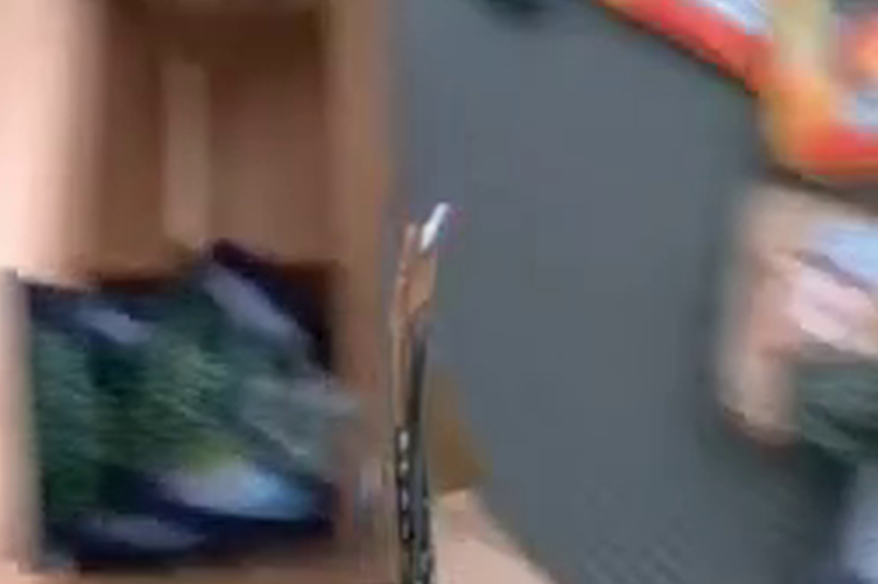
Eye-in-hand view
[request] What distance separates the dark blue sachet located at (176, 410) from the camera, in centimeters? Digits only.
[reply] 25.9
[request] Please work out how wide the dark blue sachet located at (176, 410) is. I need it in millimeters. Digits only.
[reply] 48
